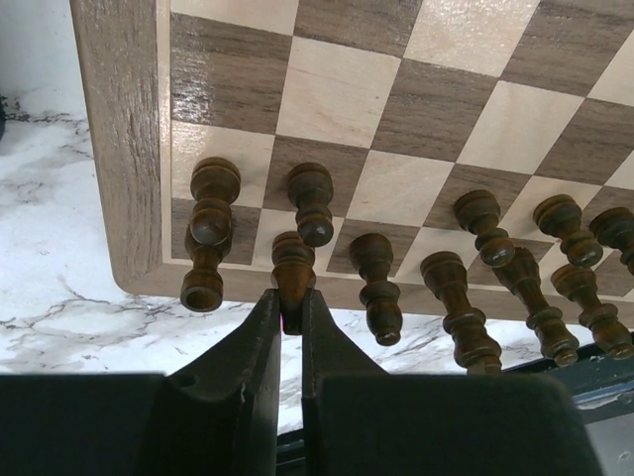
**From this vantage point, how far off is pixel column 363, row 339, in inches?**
10.3 in

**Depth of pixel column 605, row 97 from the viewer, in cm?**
13.3 cm

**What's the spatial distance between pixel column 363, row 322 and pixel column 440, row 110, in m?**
0.148 m

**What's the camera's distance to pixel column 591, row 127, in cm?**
13.9 cm

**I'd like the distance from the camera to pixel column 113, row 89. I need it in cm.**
11.7 cm

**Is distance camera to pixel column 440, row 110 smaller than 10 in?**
yep

